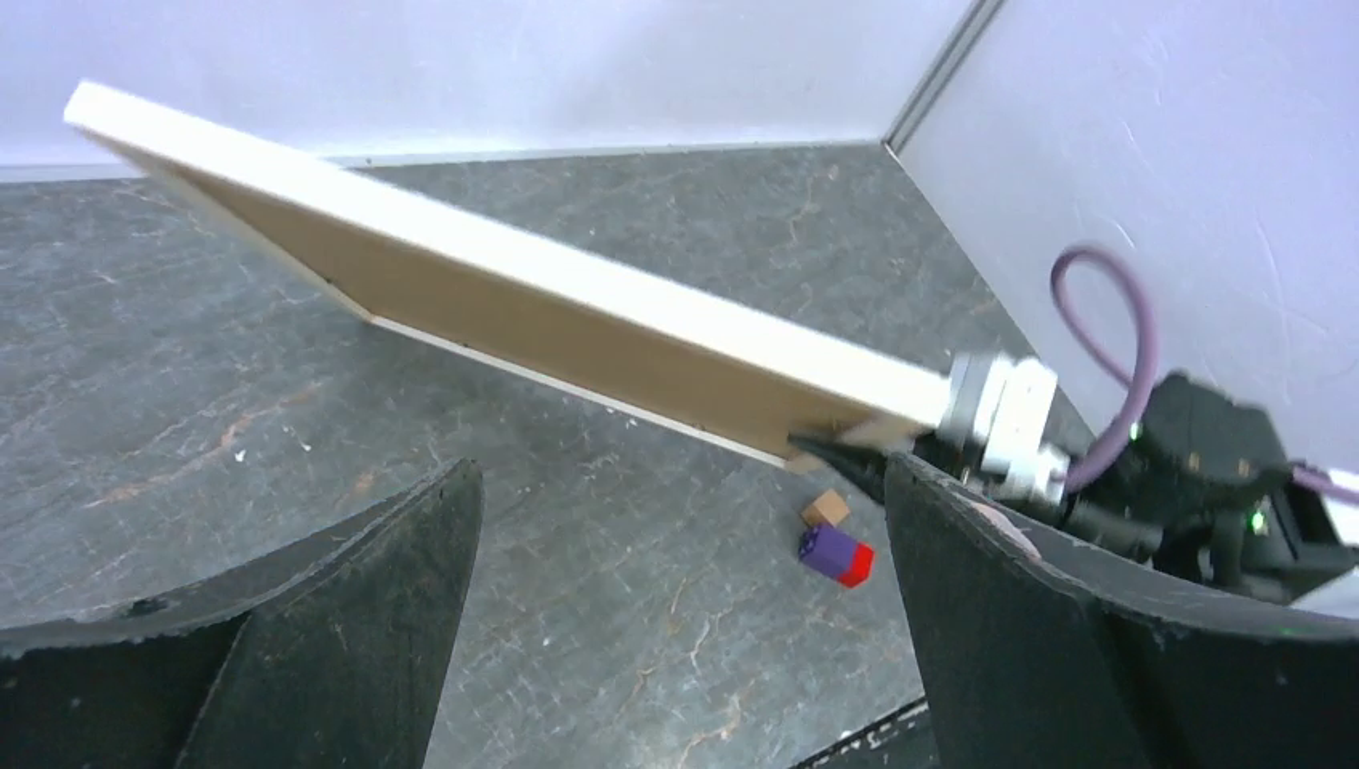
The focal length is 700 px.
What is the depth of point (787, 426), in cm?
44.9
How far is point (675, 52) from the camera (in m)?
0.82
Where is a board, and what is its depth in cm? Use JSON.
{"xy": [308, 215], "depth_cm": 32.1}
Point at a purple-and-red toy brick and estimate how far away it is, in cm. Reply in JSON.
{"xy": [832, 553], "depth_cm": 63.6}
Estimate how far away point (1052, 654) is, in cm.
8.1
